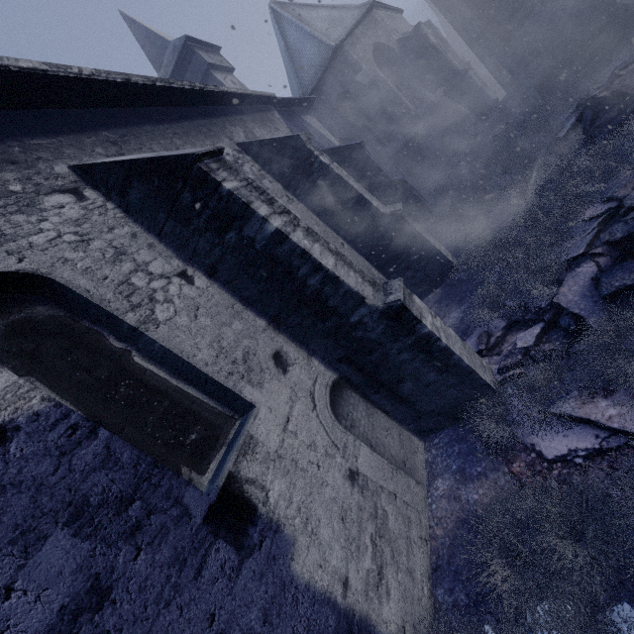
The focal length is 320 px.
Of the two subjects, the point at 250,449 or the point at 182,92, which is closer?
the point at 250,449

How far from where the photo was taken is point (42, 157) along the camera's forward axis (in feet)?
12.1

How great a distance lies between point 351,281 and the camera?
4020 millimetres

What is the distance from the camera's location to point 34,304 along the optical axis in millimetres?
3039

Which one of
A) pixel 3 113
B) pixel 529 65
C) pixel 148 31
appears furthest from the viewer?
pixel 148 31

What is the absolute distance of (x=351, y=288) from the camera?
3.97m

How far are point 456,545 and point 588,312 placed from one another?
3164 millimetres

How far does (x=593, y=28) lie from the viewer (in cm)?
878

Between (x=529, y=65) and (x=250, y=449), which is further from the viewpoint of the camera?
(x=529, y=65)

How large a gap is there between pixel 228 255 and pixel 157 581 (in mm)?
3223

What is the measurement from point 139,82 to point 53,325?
170 inches

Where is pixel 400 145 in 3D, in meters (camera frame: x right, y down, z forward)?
(4.37, -8.98, 16.56)

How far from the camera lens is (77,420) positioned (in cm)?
246

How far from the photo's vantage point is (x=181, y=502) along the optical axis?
8.45ft

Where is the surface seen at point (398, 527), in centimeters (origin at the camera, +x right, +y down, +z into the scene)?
(98, 254, 382)

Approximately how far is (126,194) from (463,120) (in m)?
18.3

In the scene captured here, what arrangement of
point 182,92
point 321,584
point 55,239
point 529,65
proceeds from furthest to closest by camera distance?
point 529,65 → point 182,92 → point 55,239 → point 321,584

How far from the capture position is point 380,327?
165 inches

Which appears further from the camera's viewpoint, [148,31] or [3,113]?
[148,31]

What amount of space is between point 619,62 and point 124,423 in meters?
12.0

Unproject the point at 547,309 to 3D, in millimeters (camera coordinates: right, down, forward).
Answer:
(3392, -109, 4668)

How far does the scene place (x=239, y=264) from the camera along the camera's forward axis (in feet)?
13.5

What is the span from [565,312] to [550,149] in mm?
5341
